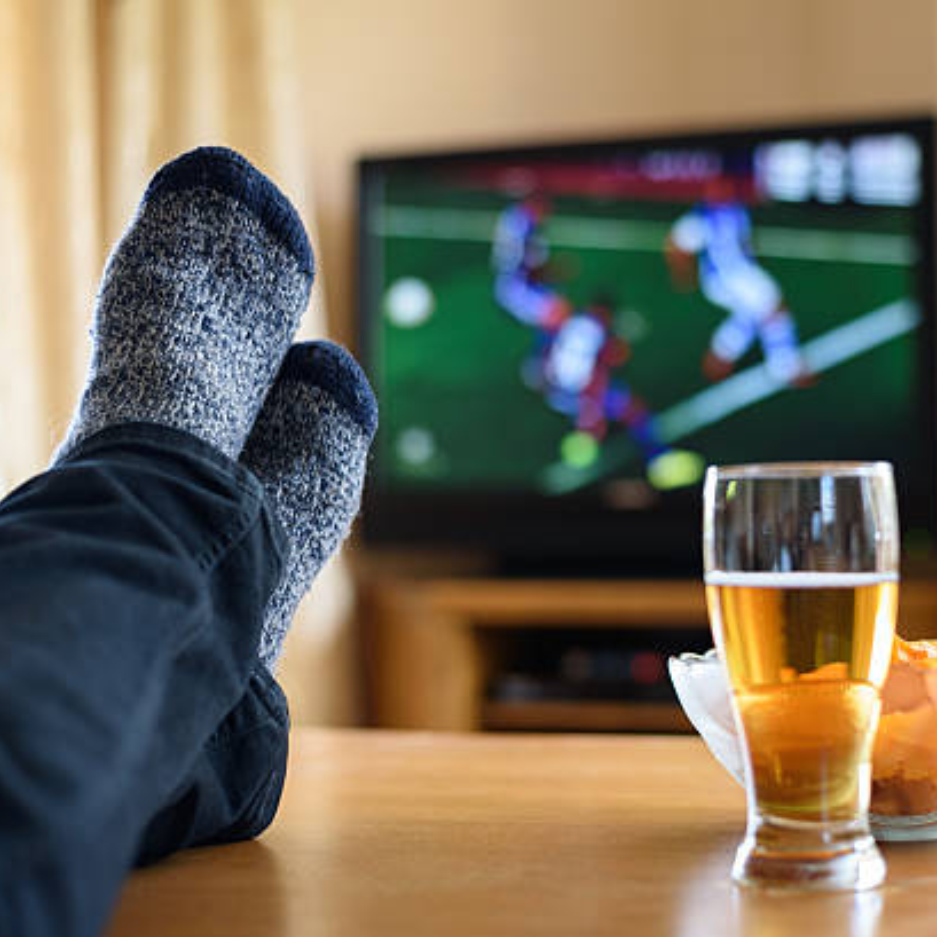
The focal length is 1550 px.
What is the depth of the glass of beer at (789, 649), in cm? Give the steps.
Edge pixels: (800, 462), (800, 888)
True span ≈ 14.8 cm
Span in the image = 888 - 462 = 426 px
Depth = focal length · true span / span in the image = 1550 · 14.8 / 426 = 53.8 cm
